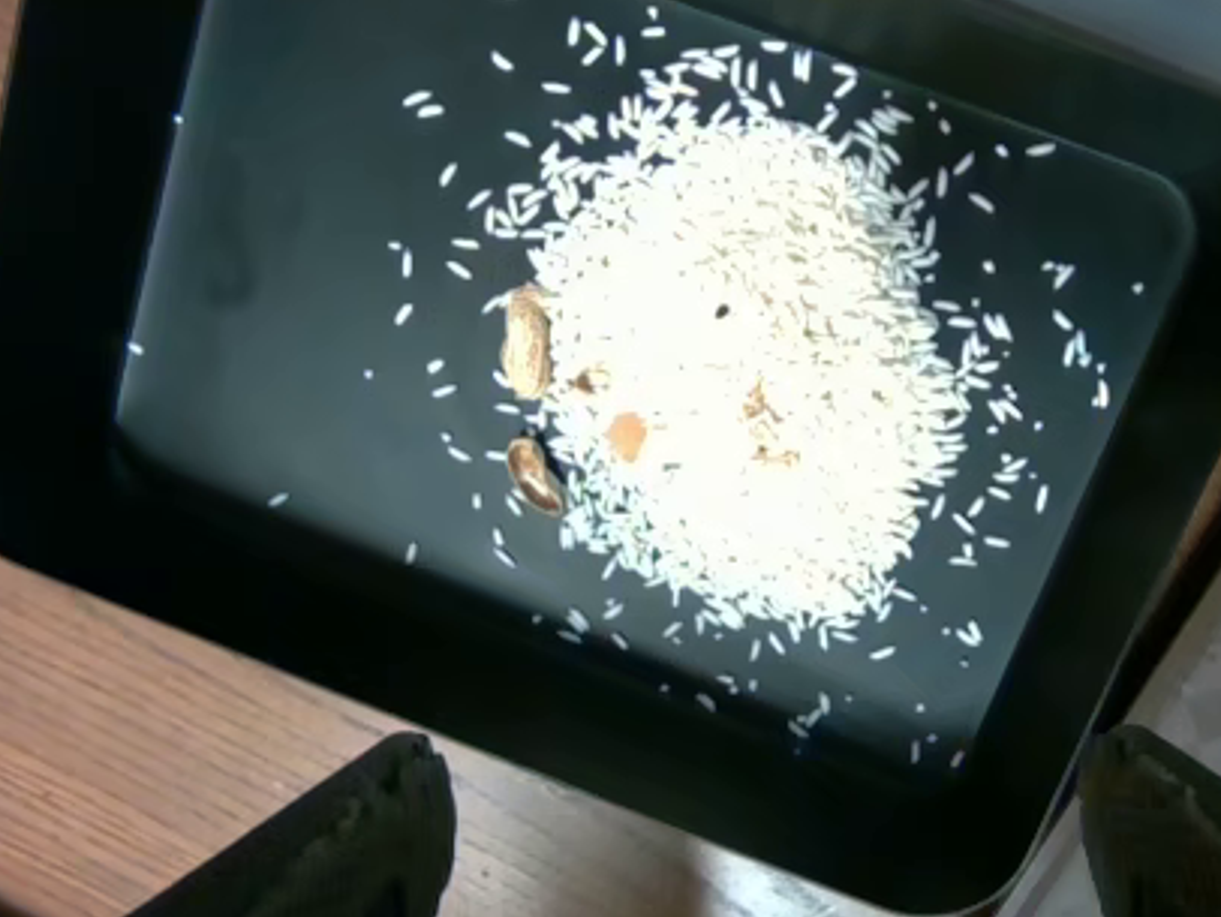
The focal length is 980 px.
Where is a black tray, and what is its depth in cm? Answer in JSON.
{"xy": [124, 452], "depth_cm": 26.8}
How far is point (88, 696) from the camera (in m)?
0.287
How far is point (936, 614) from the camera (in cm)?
25.0
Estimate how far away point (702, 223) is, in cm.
23.7
